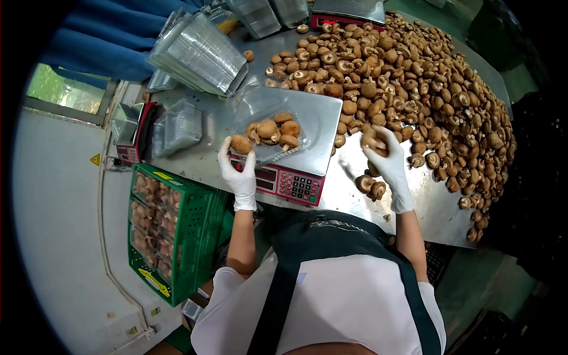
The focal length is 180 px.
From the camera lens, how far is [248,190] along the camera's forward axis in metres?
0.364

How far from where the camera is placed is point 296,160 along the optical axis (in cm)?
46.0

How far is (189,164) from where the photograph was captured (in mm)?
636

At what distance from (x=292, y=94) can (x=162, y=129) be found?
589 millimetres

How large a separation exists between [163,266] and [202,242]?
0.259 meters

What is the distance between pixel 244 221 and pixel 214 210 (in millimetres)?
462

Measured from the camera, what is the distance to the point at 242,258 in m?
0.380

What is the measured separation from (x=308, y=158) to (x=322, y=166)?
39 mm

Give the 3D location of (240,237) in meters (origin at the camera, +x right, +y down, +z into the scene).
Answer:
(-0.111, 0.123, 0.383)

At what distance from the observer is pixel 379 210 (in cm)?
52.2

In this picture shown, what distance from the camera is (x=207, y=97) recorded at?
641 mm

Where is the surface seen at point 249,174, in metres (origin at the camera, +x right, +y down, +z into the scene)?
(-0.081, -0.015, 0.354)

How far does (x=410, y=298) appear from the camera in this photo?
0.186 m

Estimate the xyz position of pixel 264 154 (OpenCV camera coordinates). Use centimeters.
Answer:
(-6.7, -7.2, 46.8)

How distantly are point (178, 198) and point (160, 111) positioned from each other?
1.524ft

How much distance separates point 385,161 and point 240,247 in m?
0.354

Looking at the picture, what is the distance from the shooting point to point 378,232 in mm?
437

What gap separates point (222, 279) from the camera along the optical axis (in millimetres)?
280
